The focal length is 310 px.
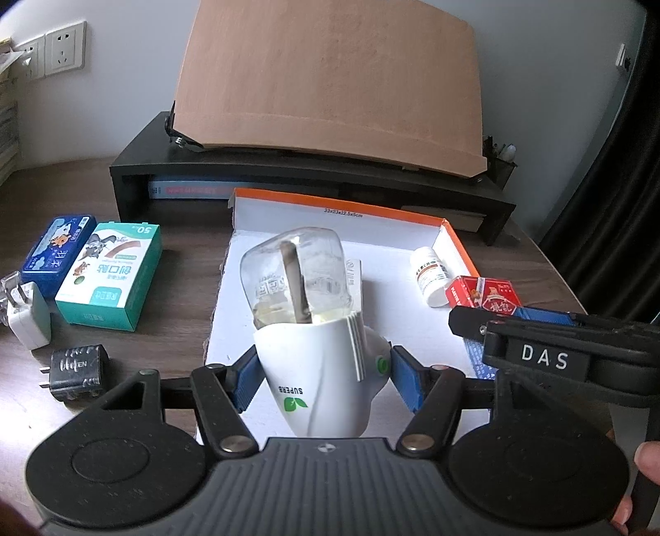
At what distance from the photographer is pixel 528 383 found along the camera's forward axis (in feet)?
0.265

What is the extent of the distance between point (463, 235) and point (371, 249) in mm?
170

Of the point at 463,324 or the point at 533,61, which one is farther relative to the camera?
the point at 533,61

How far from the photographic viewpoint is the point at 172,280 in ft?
0.813

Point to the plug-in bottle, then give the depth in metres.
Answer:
(313, 330), 0.111 metres

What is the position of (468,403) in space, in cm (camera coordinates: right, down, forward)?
(4.7, 4.1, 9.0)

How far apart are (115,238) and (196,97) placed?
0.544 ft

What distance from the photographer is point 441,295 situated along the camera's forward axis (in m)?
0.278

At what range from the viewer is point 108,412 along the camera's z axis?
0.060 m

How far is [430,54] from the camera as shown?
31.6cm

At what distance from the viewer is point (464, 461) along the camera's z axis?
0.050 meters

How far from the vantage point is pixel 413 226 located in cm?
32.6

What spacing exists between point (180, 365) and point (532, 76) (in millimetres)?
740

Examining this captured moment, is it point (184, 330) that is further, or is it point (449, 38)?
point (449, 38)

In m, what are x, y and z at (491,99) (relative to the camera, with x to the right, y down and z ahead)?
(0.311, -0.348, 0.457)

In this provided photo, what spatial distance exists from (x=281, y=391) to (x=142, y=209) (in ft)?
0.978

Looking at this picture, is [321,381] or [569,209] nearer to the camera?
[321,381]

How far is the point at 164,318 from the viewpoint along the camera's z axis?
219mm
